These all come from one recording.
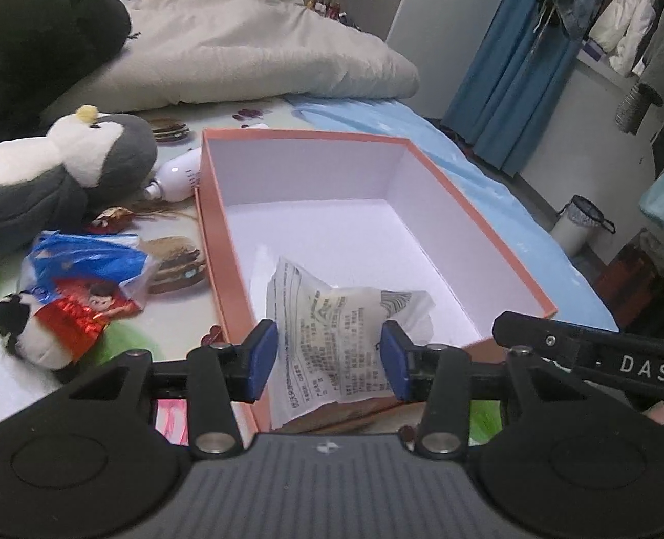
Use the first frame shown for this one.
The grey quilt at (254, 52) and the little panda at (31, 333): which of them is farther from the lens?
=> The grey quilt
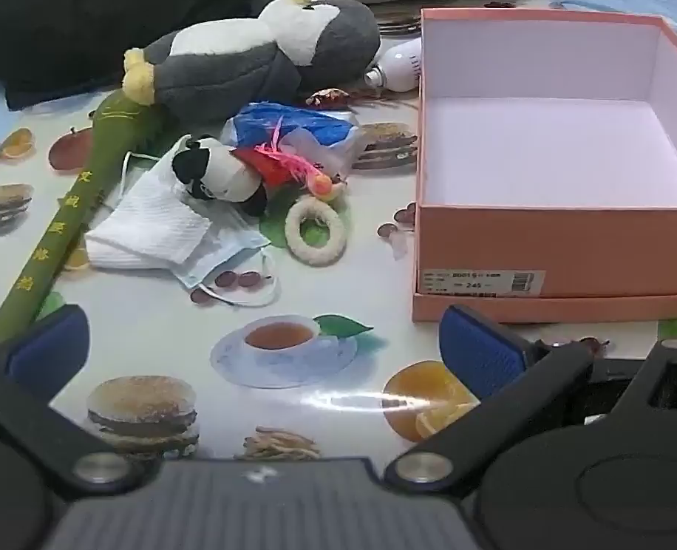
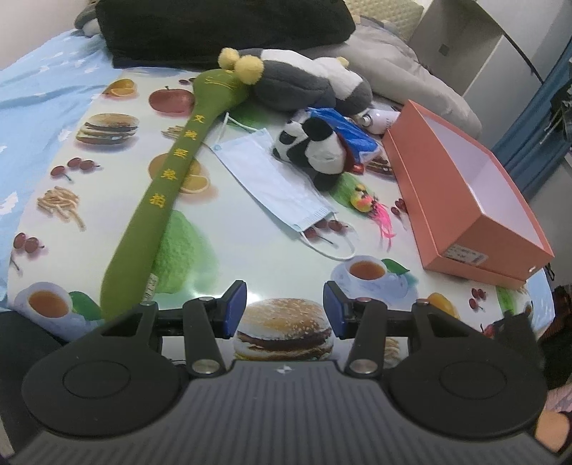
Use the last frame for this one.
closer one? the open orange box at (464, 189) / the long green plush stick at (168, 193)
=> The long green plush stick
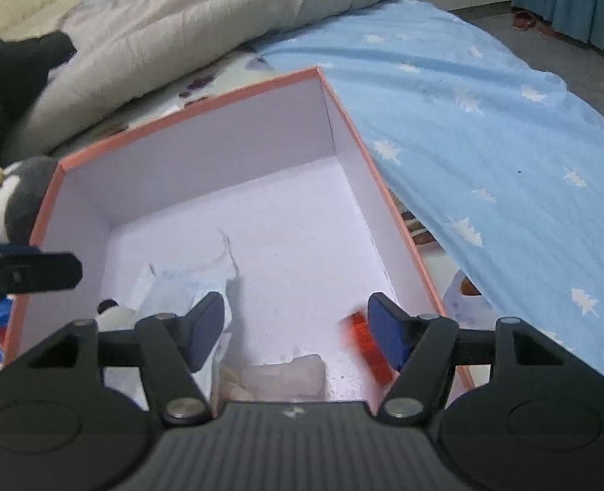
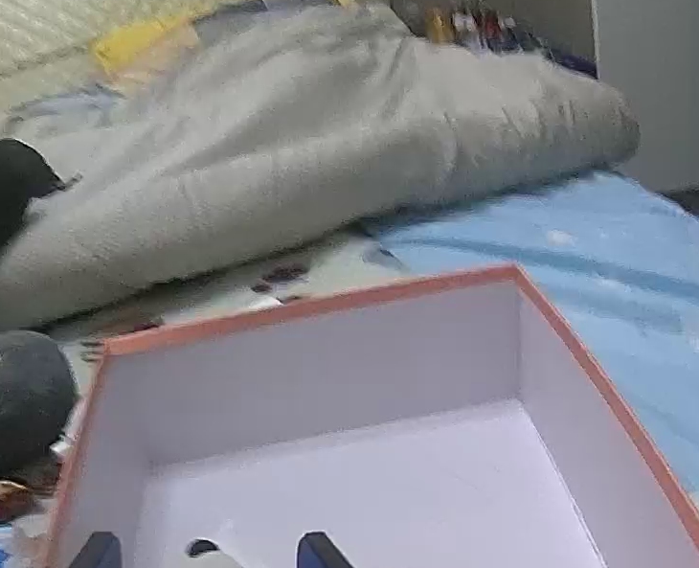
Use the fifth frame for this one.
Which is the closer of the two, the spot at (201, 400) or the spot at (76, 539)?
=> The spot at (76, 539)
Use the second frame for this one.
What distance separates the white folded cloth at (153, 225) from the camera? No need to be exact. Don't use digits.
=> Four hundred eighty-four millimetres
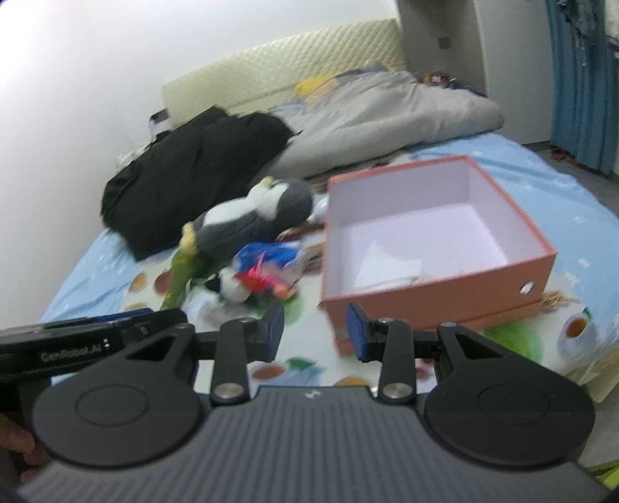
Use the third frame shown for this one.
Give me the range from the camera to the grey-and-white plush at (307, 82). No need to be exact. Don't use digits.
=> Four hundred four millimetres
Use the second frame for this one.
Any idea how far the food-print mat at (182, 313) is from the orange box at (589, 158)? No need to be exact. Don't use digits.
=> Four hundred forty-seven millimetres
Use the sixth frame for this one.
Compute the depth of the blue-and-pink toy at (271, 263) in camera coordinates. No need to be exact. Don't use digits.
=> Five hundred twelve millimetres
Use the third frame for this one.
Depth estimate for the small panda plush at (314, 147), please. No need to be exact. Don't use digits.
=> Three hundred thirty-four millimetres
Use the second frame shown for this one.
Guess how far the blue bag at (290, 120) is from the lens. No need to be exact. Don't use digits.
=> Five hundred fifty-six millimetres
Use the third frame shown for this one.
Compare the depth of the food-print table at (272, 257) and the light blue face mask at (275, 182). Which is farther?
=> The light blue face mask
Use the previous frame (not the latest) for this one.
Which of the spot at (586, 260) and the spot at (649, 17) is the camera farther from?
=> The spot at (649, 17)
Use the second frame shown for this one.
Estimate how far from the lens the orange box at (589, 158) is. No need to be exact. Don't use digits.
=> Five hundred fifty millimetres
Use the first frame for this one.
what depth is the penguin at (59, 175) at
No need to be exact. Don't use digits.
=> Three hundred forty-eight millimetres
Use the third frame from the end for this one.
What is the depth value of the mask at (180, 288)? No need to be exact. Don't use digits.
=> Three hundred sixty-two millimetres
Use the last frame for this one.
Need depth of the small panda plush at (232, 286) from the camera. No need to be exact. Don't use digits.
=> Four hundred seventy millimetres
